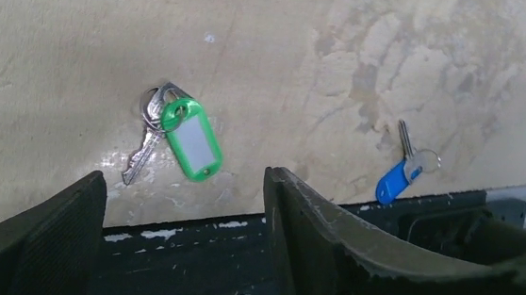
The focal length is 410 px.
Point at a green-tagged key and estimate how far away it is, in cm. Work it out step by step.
Pixel: (184, 119)
Edge pixels: (172, 148), (211, 130)
Size in pixels = √((211 - 172)² + (148 - 130)²) = 43 px
True size ≈ 2.2 cm
Distance = focal length · true size / size in pixels = 410 · 2.2 / 43 = 21.0 cm
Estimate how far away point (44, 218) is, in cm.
9.5
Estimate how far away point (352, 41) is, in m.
0.25
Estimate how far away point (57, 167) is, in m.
0.18
